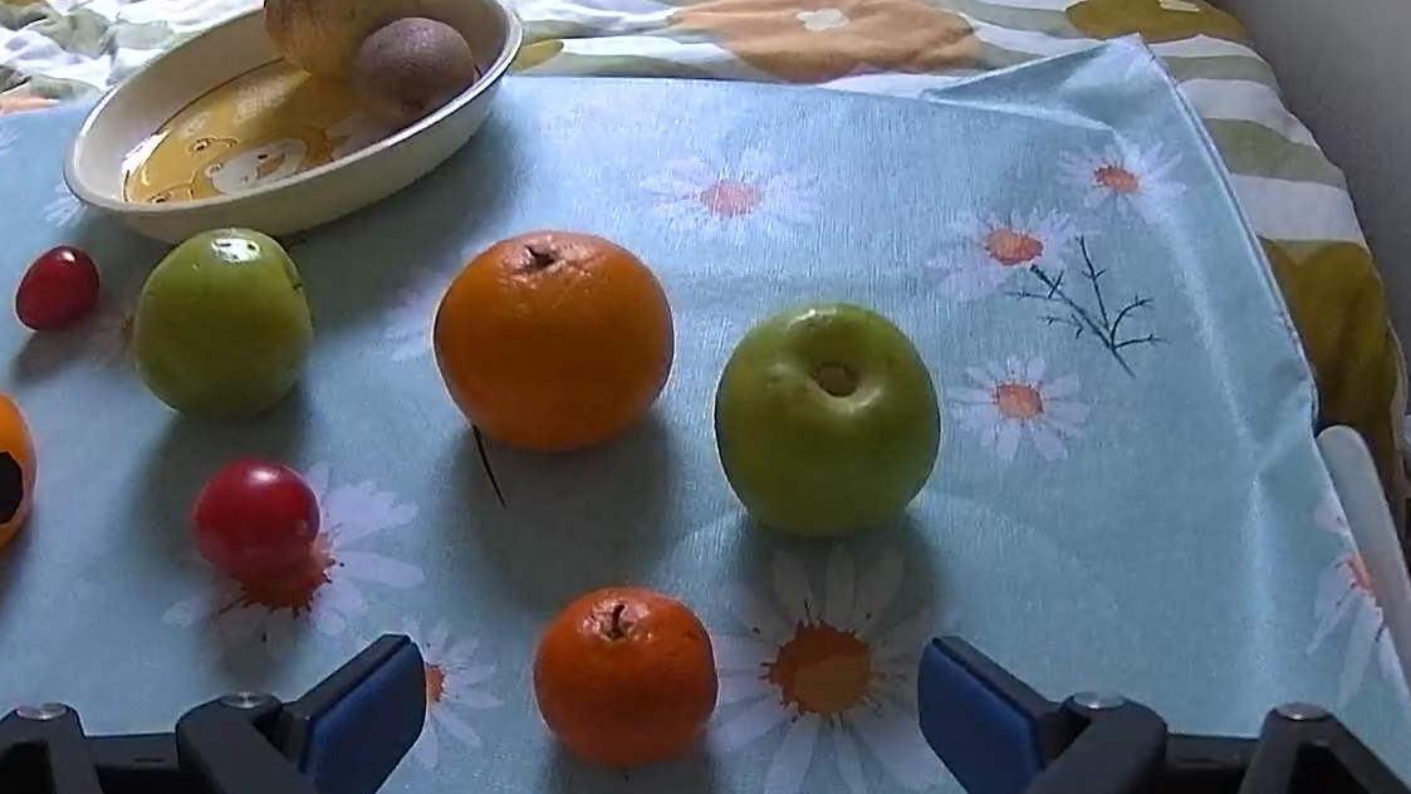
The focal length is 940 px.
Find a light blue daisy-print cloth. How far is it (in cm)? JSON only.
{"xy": [1131, 520], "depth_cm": 21.7}
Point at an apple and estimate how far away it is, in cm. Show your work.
Position in the image: (824, 396)
Endpoints: (827, 304), (827, 535)
Apparent span = 535 - 304 = 231 px
Actual span ≈ 5.0 cm
Depth = focal length · actual span / apparent span = 940 · 5.0 / 231 = 20.3 cm
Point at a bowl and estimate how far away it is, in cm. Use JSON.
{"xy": [140, 106], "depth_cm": 36.4}
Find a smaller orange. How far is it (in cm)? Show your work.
Position in the image: (622, 667)
Endpoints: (537, 697), (713, 655)
Apparent span = √((713 - 537)² + (697 - 655)²) = 181 px
Actual span ≈ 3.5 cm
Depth = focal length · actual span / apparent span = 940 · 3.5 / 181 = 18.2 cm
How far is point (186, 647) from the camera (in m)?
0.205
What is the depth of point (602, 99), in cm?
36.9
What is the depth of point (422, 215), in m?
0.320
